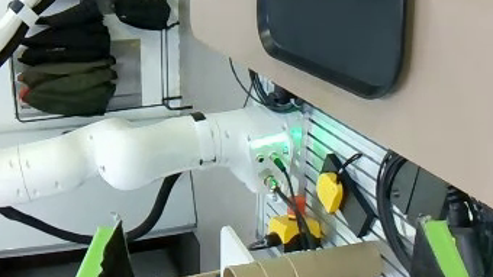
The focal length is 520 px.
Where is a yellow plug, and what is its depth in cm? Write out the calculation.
Location: (331, 192)
Endpoints: (322, 174), (338, 208)
Span in pixels = √((338 − 322)² + (208 − 174)²) = 38 px
Physical span ≈ 6.5 cm
Depth = focal length × physical span / span in pixels = 520 × 6.5 / 38 = 88.9 cm
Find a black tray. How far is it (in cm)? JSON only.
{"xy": [337, 32], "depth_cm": 59.8}
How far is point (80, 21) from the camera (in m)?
3.83
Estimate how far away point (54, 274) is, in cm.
507.0
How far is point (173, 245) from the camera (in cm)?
540.3
